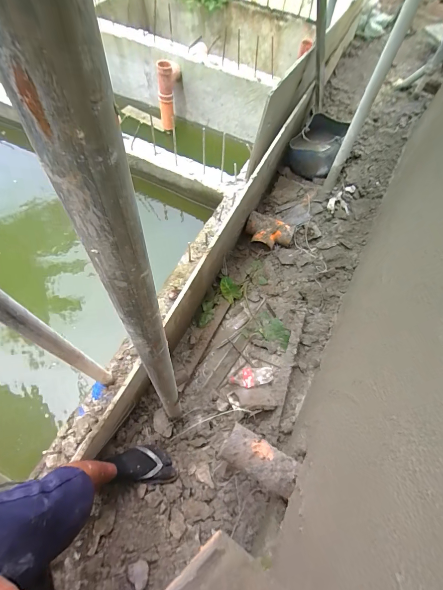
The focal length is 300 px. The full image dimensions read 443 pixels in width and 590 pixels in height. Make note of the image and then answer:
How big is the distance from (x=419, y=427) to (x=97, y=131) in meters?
0.510

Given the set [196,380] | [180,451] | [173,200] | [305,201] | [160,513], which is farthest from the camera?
[173,200]

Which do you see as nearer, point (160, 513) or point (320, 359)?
point (160, 513)

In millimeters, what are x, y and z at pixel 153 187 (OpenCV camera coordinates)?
(-437, -688, 1930)

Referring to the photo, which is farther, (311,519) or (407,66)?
(407,66)

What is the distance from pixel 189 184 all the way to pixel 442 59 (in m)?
1.650

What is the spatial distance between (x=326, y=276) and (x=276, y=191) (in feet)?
1.895

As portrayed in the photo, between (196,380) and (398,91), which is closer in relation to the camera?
(196,380)

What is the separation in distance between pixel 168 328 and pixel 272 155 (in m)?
0.975

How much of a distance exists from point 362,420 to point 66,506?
0.594 m

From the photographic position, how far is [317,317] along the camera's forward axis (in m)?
1.407

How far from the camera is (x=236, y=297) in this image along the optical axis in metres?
1.450

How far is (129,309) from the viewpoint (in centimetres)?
30.7

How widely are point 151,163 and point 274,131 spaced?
2.621ft

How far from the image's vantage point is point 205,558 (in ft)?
0.836

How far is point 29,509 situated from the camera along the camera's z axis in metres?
0.498

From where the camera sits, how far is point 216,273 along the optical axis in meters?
1.457

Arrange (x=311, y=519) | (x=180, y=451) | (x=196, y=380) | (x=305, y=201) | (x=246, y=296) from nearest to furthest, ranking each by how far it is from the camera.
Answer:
1. (x=311, y=519)
2. (x=180, y=451)
3. (x=196, y=380)
4. (x=246, y=296)
5. (x=305, y=201)

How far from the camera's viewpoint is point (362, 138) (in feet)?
6.116

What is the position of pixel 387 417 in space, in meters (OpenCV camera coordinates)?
(0.280, 0.206, 0.511)

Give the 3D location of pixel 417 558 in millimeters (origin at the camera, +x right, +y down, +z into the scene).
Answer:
(209, 281, 322)

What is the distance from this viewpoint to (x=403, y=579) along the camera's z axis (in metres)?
0.325

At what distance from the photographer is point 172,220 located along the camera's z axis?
1959mm
